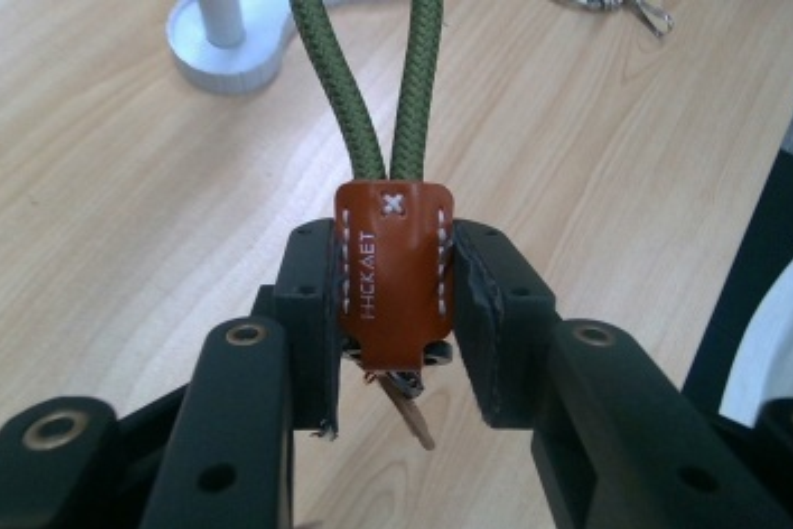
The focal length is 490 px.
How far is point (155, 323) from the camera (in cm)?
21.8
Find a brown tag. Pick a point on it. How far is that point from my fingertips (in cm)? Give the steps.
Where the fingertips would meet: pixel (406, 277), depth ≈ 11.2 cm
Brown tag: pixel (393, 214), depth ≈ 9.7 cm
Ahead = object depth - fingertip depth = 9.7 - 11.2 = -1.5 cm
Right of the fingertips ≈ -0.4 cm
Down from the fingertips ≈ -1.3 cm
Total distance = sqrt(ahead^2 + right^2 + down^2) = sqrt((-1.5)^2 + (-0.4)^2 + (-1.3)^2) = 2.0 cm
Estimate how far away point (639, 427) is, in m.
0.058
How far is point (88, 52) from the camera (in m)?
0.256
